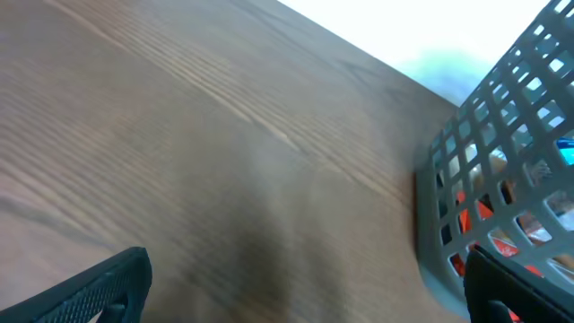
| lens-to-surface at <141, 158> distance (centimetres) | 24.9 |
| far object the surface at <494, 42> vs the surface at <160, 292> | surface at <494, 42> |
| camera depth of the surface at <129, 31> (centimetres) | 34.8 |
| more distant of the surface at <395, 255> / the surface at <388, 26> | surface at <388, 26> |
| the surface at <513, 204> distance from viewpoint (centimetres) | 19.6 |
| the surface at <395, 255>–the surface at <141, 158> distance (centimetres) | 25.3 |
